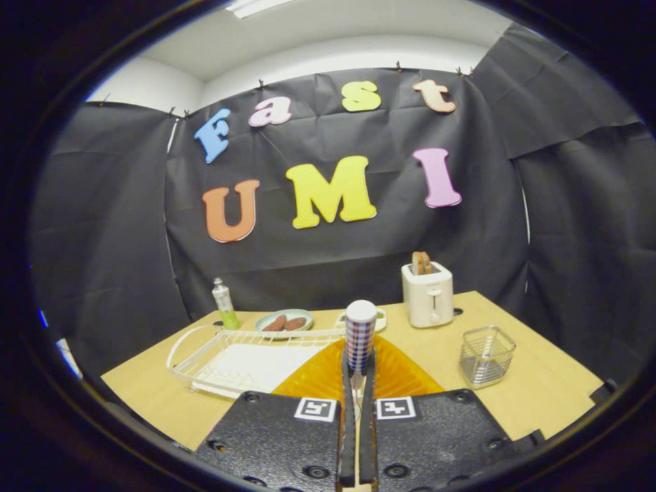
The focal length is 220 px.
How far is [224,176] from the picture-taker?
3.071 ft

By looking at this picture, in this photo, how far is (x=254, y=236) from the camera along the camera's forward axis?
0.945 m

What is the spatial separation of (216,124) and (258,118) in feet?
0.878

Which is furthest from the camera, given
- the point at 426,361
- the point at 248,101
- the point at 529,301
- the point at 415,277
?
the point at 248,101

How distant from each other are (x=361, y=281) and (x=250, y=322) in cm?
49.0

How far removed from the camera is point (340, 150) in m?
0.878

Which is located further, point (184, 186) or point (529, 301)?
point (184, 186)

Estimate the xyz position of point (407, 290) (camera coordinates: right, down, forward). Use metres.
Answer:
(0.227, 0.149, 0.595)

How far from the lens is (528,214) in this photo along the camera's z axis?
2.250 feet

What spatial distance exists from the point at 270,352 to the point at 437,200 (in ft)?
2.899

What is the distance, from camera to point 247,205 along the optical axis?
3.074 feet

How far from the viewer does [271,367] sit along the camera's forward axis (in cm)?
41.9

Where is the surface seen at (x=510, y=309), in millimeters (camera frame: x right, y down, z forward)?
(902, 371, 772)

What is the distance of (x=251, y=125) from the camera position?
0.898 m

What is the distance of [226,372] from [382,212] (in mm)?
839

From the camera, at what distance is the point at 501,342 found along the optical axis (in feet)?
0.936

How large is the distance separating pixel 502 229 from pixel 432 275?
0.581 meters

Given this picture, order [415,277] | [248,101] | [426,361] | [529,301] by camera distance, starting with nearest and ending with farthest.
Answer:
1. [426,361]
2. [415,277]
3. [529,301]
4. [248,101]

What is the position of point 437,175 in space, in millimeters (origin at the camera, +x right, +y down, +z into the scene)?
(461, -358, 820)

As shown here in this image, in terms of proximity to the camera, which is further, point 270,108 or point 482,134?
point 270,108

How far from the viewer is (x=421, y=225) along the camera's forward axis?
2.778 ft

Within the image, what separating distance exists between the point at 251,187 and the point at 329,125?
48.2cm

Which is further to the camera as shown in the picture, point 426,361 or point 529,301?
point 529,301
